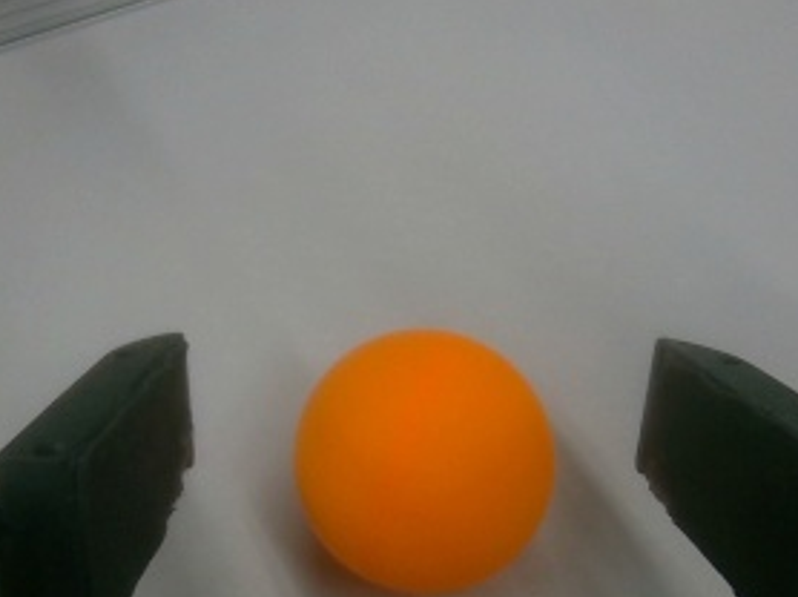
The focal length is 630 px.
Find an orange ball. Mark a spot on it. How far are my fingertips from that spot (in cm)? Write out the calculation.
Where the fingertips would meet: at (406, 375), depth ≈ 11.2 cm
Orange ball: at (426, 460), depth ≈ 8.5 cm
Forward = object depth − fingertip depth = 8.5 − 11.2 = -2.7 cm
Right of the fingertips ≈ 0.1 cm
Down from the fingertips ≈ 1.0 cm
Straight-line distance = √(forward² + right² + down²) = √((-2.7)² + 0.1² + 1.0²) = 2.9 cm
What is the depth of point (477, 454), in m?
0.09
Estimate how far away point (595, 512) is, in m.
0.12
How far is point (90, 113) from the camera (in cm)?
18.1
